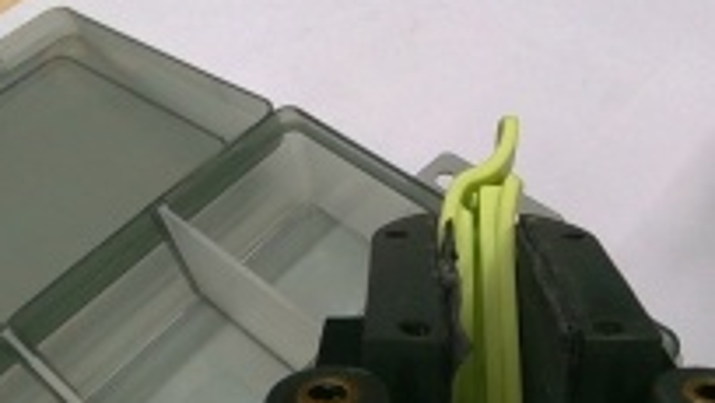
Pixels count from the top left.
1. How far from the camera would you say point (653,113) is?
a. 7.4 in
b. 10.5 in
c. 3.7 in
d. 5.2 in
b.
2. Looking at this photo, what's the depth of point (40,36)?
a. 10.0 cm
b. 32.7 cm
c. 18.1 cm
b.
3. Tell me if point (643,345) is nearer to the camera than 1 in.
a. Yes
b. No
b.
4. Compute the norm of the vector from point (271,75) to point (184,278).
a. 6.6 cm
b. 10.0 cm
b.
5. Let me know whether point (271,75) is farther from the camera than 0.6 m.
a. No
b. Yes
a.
